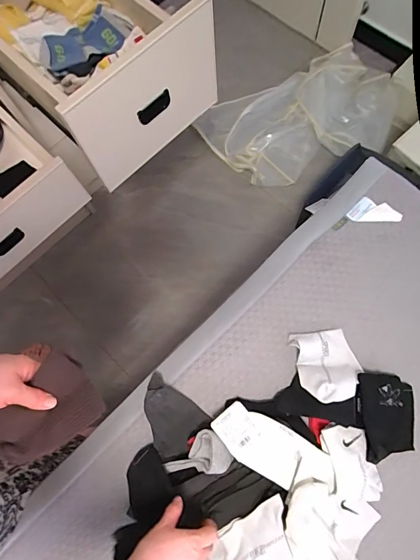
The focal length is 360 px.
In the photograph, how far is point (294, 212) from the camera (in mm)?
1262

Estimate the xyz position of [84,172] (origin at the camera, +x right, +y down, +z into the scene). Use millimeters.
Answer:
(-420, -358, 1206)

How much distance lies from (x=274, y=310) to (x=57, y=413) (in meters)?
0.41

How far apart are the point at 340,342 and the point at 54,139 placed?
0.93 metres

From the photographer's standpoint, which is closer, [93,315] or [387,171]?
[387,171]

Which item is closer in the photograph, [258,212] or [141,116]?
[141,116]

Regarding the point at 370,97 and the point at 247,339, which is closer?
the point at 247,339

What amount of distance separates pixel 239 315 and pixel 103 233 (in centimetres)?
77.6

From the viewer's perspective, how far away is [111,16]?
64.6cm

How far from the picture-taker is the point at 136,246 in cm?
128.1

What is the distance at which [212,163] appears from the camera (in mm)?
1360

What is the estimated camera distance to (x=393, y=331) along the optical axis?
0.68 meters

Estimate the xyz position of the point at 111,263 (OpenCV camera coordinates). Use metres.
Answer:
(-0.345, -0.058, 1.263)

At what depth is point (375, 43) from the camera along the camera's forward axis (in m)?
1.39

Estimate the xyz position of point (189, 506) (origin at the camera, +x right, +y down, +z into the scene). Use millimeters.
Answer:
(-33, 354, 565)

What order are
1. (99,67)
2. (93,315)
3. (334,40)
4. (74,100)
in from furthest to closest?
1. (334,40)
2. (93,315)
3. (99,67)
4. (74,100)

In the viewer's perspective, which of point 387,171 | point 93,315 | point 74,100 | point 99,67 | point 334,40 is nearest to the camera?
point 74,100

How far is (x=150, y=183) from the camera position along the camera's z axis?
4.482ft

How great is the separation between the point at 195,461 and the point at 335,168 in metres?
0.97

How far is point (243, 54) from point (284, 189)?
0.53m

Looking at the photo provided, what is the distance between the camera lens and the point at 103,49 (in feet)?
2.11

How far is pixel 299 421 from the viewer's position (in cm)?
62.6

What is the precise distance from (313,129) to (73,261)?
972 millimetres
